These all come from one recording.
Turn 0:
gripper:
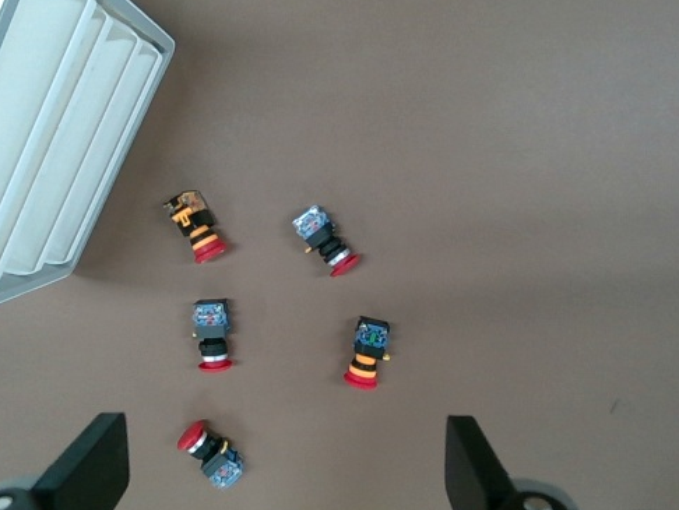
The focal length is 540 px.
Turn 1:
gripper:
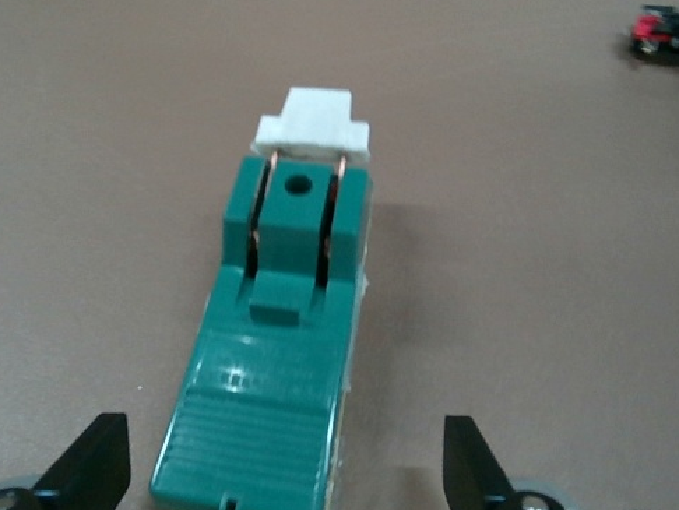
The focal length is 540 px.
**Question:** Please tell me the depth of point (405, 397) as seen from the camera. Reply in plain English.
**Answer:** Its depth is about 17.9 cm.

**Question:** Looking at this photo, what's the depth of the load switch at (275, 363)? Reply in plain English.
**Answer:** Depth: 15.1 cm.

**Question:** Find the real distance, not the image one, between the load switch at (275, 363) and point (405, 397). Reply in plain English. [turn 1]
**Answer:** That's roughly 5.1 cm.

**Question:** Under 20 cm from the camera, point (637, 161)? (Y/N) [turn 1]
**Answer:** N

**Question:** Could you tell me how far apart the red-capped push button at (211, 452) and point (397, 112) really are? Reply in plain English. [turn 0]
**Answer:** Roughly 44.2 cm.

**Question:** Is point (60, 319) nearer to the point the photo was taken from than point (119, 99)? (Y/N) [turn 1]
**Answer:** Y

